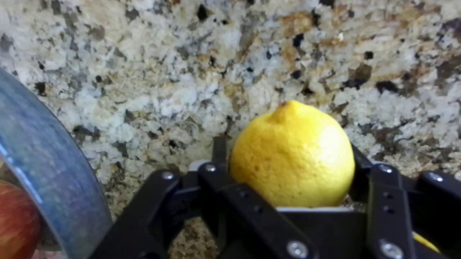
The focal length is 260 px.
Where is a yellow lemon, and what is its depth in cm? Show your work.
Position in the image: (291, 158)
Opposite edges: (248, 123), (347, 193)
Span in pixels = √((347 - 248)² + (193 - 123)²) = 121 px
Actual span ≈ 5.8 cm
Depth = focal length × actual span / span in pixels = 260 × 5.8 / 121 = 12.5 cm
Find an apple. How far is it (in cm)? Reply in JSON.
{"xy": [16, 219], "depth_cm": 17.6}
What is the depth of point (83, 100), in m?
0.185
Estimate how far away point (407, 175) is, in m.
0.165
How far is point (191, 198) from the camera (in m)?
0.115
